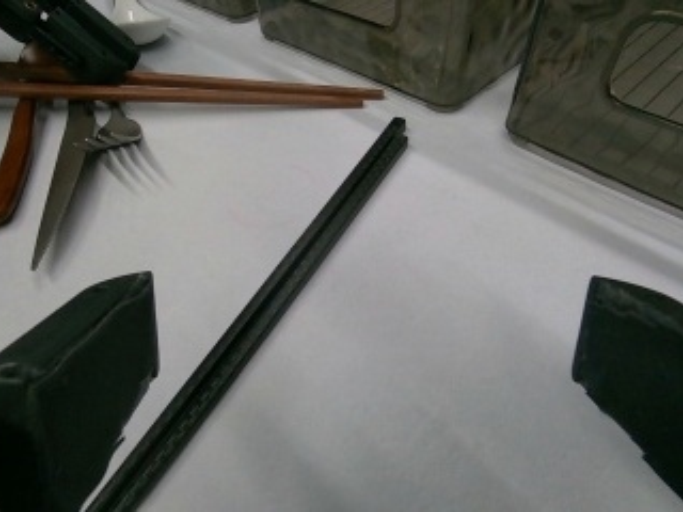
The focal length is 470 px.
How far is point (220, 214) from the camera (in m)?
0.193
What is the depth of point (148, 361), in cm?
8.5
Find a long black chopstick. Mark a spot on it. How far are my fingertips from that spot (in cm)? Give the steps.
Where the fingertips would meet: pixel (354, 283), depth ≈ 11.2 cm
Long black chopstick: pixel (146, 464), depth ≈ 12.8 cm
Forward = object depth − fingertip depth = 12.8 − 11.2 = 1.6 cm
Right of the fingertips ≈ -5.6 cm
Down from the fingertips ≈ 5.1 cm
Distance = √(forward² + right² + down²) = √(1.6² + (-5.6)² + 5.1²) = 7.7 cm
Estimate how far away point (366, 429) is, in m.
0.130
